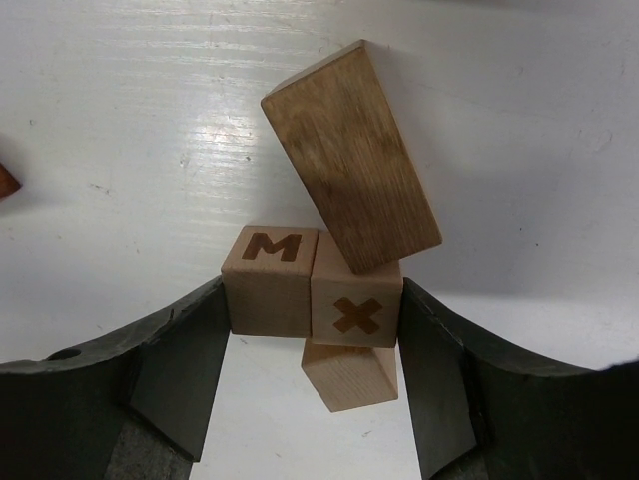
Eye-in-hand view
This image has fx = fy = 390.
How far is the spot at (316, 94) from me, looking through this camera (centimetres)? A rough figure will do. 10
the camera and the spot at (326, 311) more than 8.9cm apart? Yes or no? yes
How far is the spot at (372, 172) from where the picture was taken (centimetres)? A rough figure will do. 11
Find the real distance, not the image one, between the spot at (326, 311) and the spot at (252, 63). Report lengths in centimetres. A rough figure will do. 8
Checking: how far is the spot at (252, 63) from my camera right now (centimetres)? A rough figure will do. 12
Check which of the spot at (130, 219) and the spot at (278, 262) is farther from the camera. spot at (130, 219)
